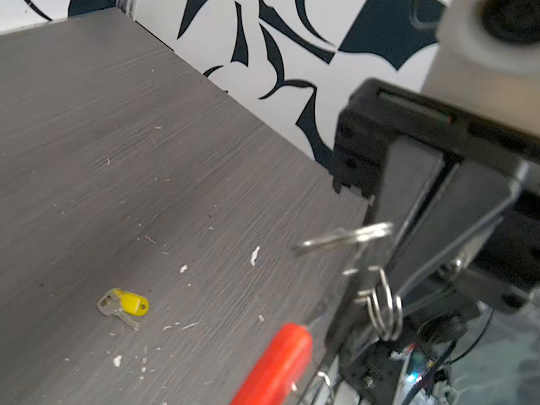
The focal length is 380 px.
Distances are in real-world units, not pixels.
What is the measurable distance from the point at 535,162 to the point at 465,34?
0.205 ft

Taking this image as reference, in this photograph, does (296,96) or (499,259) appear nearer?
(499,259)

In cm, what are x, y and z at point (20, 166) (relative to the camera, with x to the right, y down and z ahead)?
(-32.8, -4.4, 45.6)

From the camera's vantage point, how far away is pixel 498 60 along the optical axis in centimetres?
11.9

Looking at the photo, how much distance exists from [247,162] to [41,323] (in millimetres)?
409

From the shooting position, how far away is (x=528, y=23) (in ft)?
0.364

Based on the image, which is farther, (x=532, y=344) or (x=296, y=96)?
(x=296, y=96)

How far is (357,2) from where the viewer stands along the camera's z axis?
682 mm

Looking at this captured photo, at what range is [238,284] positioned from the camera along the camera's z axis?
1.637 ft

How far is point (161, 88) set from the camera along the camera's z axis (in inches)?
27.56

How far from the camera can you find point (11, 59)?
0.577m

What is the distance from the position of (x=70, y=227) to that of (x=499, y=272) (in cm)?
42.6

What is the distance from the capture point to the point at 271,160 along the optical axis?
70.2 cm

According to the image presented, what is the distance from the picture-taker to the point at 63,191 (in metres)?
0.464

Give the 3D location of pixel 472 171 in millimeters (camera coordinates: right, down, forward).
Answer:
(70, -10, 151)

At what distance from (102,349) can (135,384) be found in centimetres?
4.9

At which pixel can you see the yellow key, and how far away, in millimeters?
[125,303], 408 millimeters

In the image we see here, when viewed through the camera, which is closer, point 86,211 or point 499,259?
point 499,259
